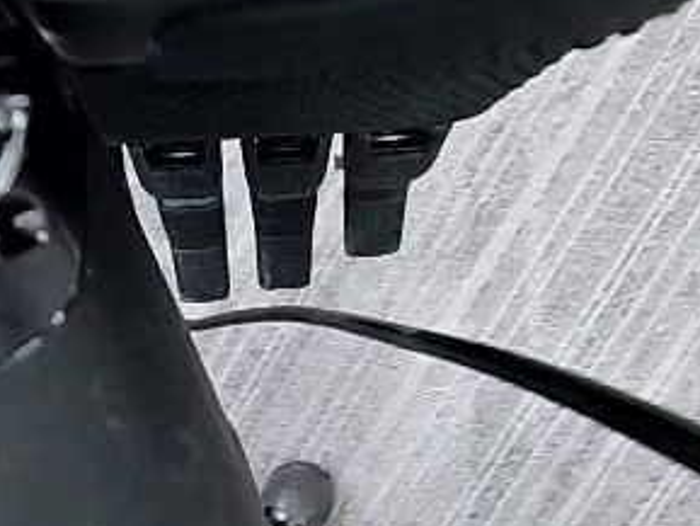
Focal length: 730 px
Prompt: What is the direct line distance between the spot at (x=248, y=15) and the spot at (x=117, y=471)? Give it in inches. Just the number.
Response: 1.7

Prompt: In this image, which is closer: the spot at (x=117, y=471) or the spot at (x=420, y=427)?
Response: spot at (x=117, y=471)

Prompt: Camera-to-spot at (x=144, y=359) range? Give it in inches. Just the number.
Response: 2.8

Prompt: What's the range from the camera to the spot at (x=497, y=202)? Give it in inches. Just the number.
Response: 24.6

Prompt: Estimate depth: the spot at (x=495, y=139). Give it in inches. Just the number.
Response: 25.0

Prompt: Need to know the nearer one: the spot at (x=507, y=422) or the spot at (x=248, y=15).
Response: spot at (x=248, y=15)

